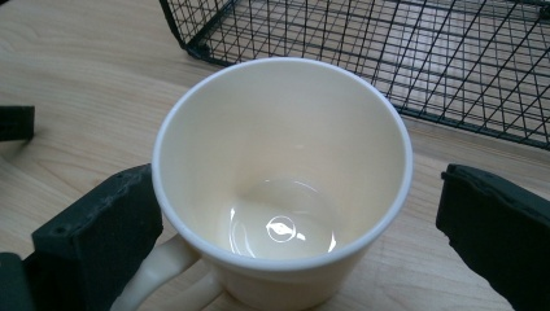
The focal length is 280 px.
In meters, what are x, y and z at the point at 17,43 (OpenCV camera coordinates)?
(-0.257, -0.112, 0.280)

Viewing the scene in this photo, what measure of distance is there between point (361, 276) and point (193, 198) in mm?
102

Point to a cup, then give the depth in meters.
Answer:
(282, 180), 0.167 meters

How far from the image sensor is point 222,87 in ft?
0.334

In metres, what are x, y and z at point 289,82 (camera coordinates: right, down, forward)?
(0.007, -0.032, 0.124)

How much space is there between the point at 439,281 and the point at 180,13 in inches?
13.02

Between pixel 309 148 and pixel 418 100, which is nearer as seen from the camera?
pixel 309 148

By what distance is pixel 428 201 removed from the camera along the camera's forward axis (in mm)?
174

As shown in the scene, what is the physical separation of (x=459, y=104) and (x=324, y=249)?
0.530 ft

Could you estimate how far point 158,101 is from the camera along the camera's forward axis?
229 millimetres

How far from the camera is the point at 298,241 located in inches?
5.85

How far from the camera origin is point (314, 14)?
293 mm

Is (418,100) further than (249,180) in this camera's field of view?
Yes

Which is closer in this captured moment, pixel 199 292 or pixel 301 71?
pixel 301 71

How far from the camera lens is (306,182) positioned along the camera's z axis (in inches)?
6.46

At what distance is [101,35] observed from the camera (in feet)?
0.931

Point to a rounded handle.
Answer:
(156, 275)

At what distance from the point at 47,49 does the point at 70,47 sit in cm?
2.2

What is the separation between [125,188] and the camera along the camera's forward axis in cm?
7.0
